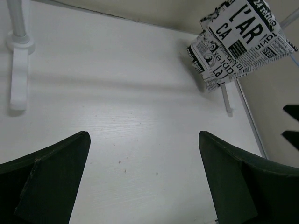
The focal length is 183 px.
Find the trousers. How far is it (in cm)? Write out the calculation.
Location: (238, 42)
Edge pixels: (189, 58), (275, 19)
Apparent span = √((275 - 189)² + (58 - 19)²) = 94 px
True span ≈ 27.9 cm
Depth = focal length × true span / apparent span = 183 × 27.9 / 94 = 54.3 cm
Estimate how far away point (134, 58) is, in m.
0.60
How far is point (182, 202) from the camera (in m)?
0.50
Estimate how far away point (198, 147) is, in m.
0.59
